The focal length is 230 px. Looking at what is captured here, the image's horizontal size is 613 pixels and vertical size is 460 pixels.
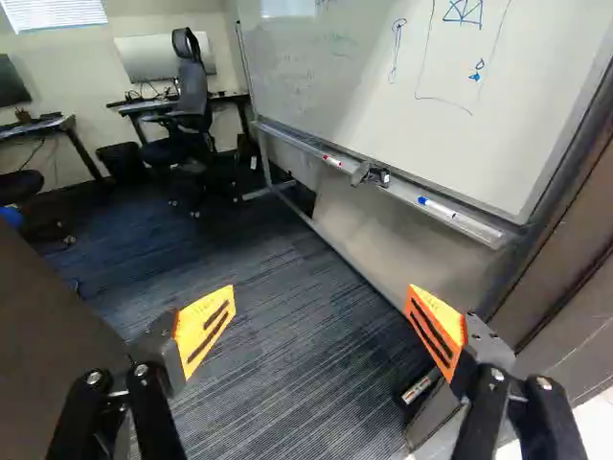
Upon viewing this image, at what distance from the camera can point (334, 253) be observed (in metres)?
1.54

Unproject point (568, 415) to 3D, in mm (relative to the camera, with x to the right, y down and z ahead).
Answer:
(99, 69, 84)

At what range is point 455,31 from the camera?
1.628 ft

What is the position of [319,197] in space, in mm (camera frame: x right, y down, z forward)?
(31, -299, 1661)

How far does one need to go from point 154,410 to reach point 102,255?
2.10m

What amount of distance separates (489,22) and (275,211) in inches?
66.89

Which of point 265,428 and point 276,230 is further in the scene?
point 276,230

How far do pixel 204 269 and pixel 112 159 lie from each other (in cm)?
187.3

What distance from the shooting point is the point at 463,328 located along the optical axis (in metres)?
0.13

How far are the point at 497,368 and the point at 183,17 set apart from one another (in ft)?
11.00

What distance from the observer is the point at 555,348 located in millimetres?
266

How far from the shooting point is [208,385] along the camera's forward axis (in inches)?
36.91

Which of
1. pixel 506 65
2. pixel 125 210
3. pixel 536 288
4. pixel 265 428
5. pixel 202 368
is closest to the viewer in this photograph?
pixel 536 288

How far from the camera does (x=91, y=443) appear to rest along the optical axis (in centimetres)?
7.8

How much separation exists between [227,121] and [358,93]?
262.6cm

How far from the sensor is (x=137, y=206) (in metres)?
2.13

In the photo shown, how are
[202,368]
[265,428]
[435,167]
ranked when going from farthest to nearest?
[202,368], [265,428], [435,167]

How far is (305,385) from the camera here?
92.6cm

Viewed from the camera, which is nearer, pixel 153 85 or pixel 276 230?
pixel 276 230

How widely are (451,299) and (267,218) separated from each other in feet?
4.66

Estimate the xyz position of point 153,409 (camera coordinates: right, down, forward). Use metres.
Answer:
(-0.063, 0.067, 0.087)

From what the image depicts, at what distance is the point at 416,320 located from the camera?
6.53 inches
